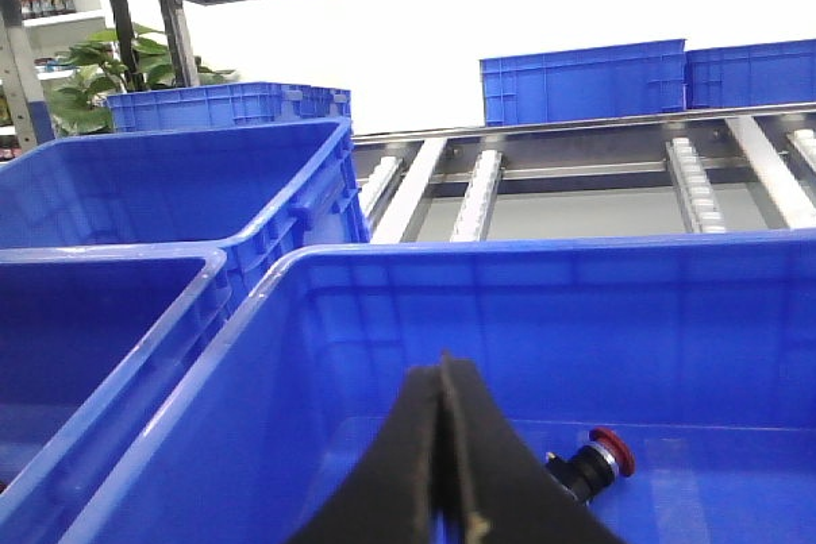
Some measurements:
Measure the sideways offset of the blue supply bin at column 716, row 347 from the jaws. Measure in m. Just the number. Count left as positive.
-0.196
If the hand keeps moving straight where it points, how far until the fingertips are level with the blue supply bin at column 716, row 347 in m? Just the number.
0.313
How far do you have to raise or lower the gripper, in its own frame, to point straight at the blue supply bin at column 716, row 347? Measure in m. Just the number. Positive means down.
0.169
